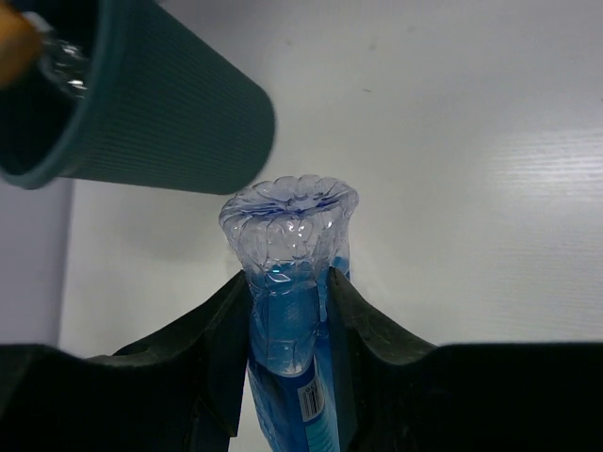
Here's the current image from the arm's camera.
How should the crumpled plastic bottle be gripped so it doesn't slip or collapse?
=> Hold it firmly enough not to slip, but without squeezing hard, since the thin plastic crushes easily.
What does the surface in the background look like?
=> It is a plain, smooth, pale grey surface in dim light.
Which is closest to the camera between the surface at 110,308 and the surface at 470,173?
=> The surface at 470,173.
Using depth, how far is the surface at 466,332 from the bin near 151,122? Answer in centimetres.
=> 34.0 cm.
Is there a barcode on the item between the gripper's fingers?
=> Yes, there is.
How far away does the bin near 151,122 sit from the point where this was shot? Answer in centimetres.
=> 32.0 cm.
